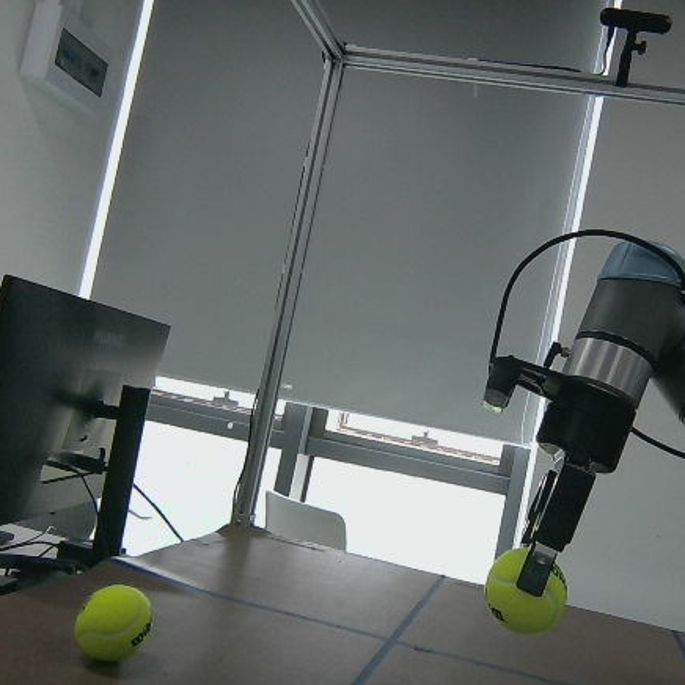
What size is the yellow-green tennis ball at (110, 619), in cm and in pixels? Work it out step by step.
Real span ~ 6.3 cm
Opposite edges: (89, 598), (137, 646)
Span in pixels = sqrt((137 - 89)**2 + (646 - 598)**2) = 68 px
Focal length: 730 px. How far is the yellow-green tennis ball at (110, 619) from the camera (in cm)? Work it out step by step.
Distance = focal length * real span / span in pixels = 730 * 6.3 / 68 = 67.6 cm
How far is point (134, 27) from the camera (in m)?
2.670
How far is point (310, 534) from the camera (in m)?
2.083
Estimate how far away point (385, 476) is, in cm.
276.7
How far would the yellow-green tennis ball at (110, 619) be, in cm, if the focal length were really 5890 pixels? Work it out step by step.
Distance = focal length * real span / span in pixels = 5890 * 6.3 / 68 = 545.7 cm
